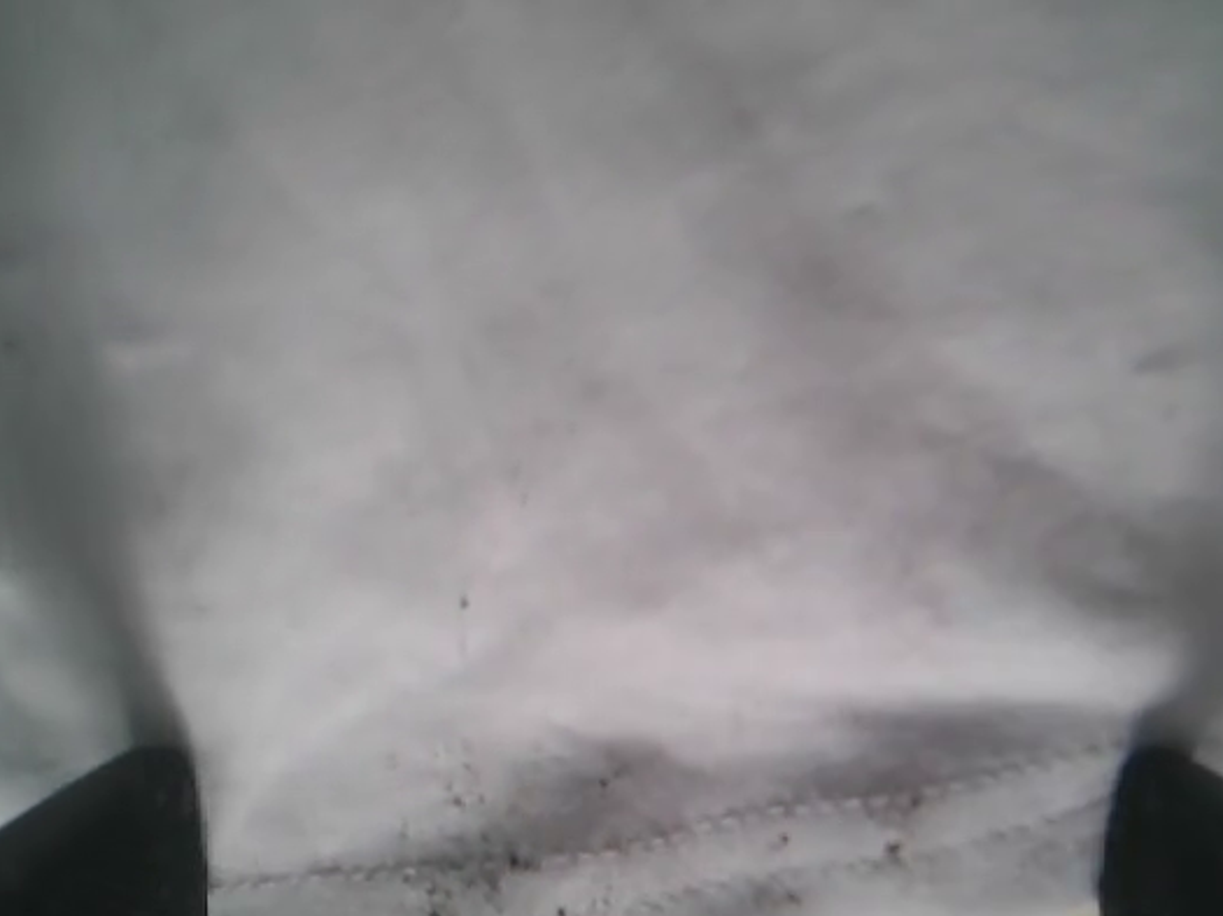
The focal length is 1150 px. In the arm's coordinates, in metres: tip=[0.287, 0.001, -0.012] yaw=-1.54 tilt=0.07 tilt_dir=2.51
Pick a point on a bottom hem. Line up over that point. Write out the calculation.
Bottom hem: at (658, 851)
Where the gripper would land: (648, 820)
Error right in the image ≈ 0.001 m
Error up in the image ≈ -0.004 m
Image right, in the arm's axes = (cos(yaw), sin(yaw)) = (cos(-1.54), sin(-1.54)) = (0.031, -1.000)
Image up, in the arm's axes = (-sin(yaw), cos(yaw)) = (1.000, 0.031)
Move = error right × image right + error up × image up = 0.001 × (0.031, -1.000) + (-0.004) × (1.000, 0.031) = (-0.004, -0.001) m
Target = tip + move = (0.287, 0.001) + (-0.004, -0.001) = (0.283, 0.000) m
Distance to move = √((-0.004)² + (-0.001)²) = 0.004 m
Already lined up (within 0.02 m)? 0.004 < 0.02, so yes
